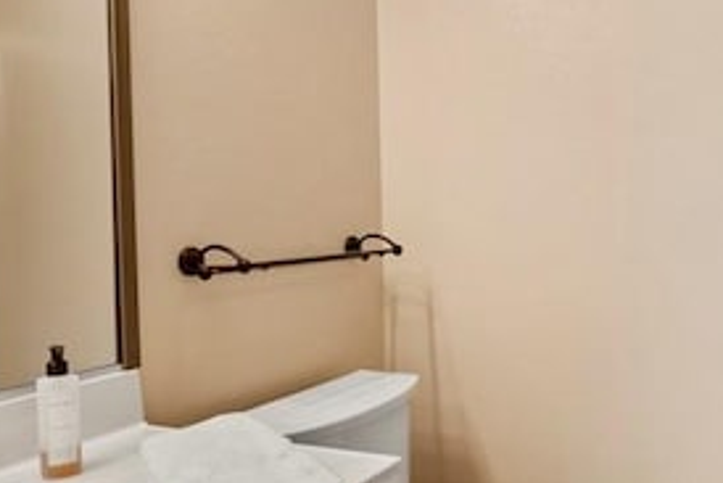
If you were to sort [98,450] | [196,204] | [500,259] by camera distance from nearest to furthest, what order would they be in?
[98,450] → [196,204] → [500,259]

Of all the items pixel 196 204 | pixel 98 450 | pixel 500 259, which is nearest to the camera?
pixel 98 450

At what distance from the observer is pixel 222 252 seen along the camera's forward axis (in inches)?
62.8

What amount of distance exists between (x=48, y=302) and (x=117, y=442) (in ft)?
0.83

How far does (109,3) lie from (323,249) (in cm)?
70

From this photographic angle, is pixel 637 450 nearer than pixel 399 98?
Yes

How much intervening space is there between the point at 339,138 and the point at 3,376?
35.6 inches

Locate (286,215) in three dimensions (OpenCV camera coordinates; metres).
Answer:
(-0.15, -0.06, 1.75)

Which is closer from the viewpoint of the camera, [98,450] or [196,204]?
[98,450]

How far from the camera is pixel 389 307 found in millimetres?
2053

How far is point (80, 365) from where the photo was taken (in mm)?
1380

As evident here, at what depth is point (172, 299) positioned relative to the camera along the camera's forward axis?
1.52 meters

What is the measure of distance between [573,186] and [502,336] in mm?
426

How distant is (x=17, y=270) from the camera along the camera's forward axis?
4.33ft

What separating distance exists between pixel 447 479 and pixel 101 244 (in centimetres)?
107

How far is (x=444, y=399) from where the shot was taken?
1973 mm

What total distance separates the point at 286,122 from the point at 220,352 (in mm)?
522

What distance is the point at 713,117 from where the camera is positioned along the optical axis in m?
1.52

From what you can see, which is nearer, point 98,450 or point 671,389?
point 98,450

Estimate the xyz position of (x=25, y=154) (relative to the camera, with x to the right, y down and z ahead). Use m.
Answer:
(-0.51, -0.14, 1.34)

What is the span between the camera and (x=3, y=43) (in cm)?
130

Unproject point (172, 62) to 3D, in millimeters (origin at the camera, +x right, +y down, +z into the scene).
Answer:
(-336, -339, 1527)

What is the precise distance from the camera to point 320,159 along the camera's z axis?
1.84 meters
